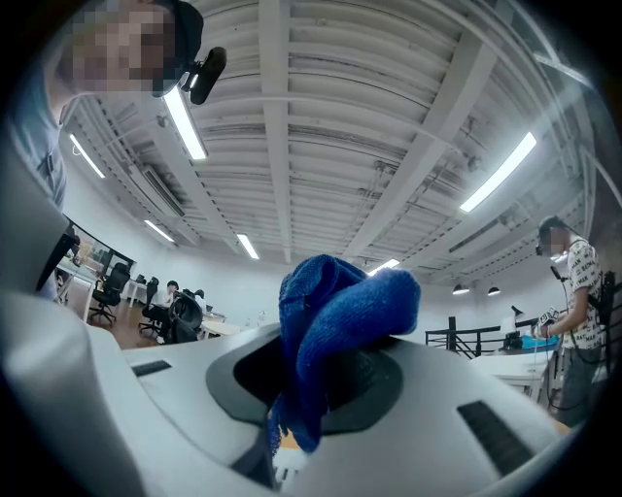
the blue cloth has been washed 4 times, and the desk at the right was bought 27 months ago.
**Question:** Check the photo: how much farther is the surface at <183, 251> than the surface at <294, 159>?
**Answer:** 225 centimeters

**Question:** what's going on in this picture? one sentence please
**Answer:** a fisheye view of a bright, white-walled office or workshop, with a bunched-up blue cloth close to the camera and a few people around the room.

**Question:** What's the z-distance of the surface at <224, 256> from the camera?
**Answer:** 411 centimeters

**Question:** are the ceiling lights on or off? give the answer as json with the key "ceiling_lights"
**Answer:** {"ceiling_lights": "on"}

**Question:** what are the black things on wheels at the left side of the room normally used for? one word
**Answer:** sitting

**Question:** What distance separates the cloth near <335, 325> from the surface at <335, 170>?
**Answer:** 207 centimeters

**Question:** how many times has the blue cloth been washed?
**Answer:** the blue cloth has been washed 4 times.

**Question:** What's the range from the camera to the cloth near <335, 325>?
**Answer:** 7 centimeters

